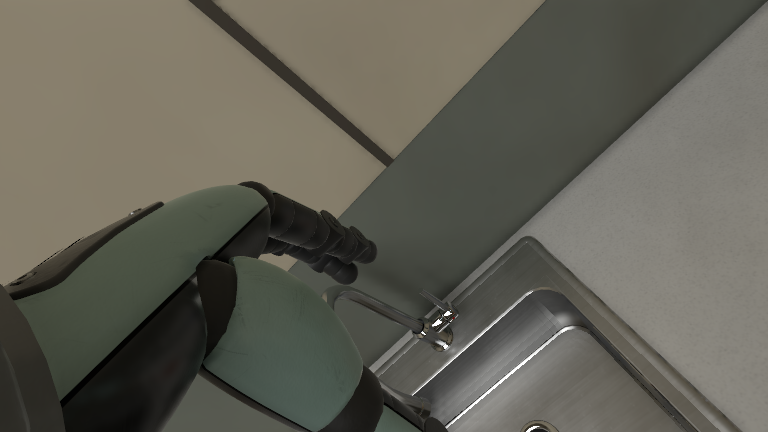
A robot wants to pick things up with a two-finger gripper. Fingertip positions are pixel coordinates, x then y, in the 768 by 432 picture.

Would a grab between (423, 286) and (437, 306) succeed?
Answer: Yes

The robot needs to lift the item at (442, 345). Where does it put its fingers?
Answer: [[404, 317], [440, 297]]

